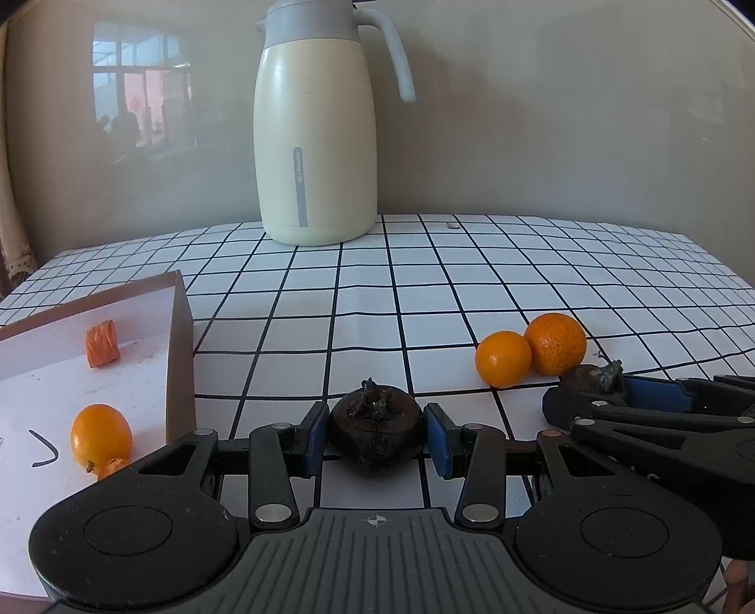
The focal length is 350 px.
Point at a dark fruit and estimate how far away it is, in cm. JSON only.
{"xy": [375, 433], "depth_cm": 12.5}
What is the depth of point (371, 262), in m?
0.32
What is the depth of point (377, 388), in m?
0.14
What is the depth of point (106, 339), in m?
0.19
